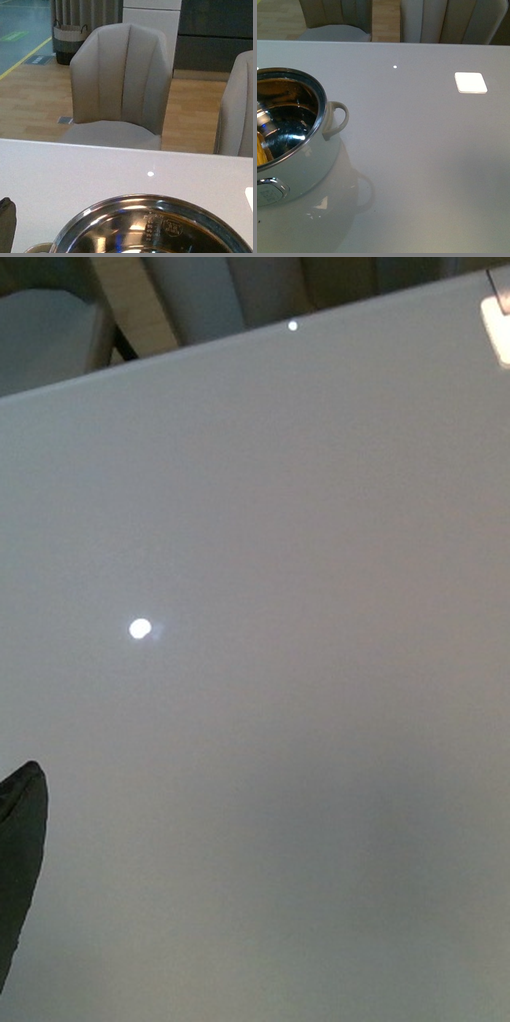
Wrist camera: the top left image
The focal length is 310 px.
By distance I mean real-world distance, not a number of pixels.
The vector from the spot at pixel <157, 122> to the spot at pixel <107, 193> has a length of 86.2cm.
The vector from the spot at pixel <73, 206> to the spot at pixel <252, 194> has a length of 39.6cm.
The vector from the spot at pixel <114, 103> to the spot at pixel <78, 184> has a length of 94.7cm.
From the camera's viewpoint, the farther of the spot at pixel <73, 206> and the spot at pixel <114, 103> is the spot at pixel <114, 103>.
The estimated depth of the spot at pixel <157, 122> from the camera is 149.8cm.
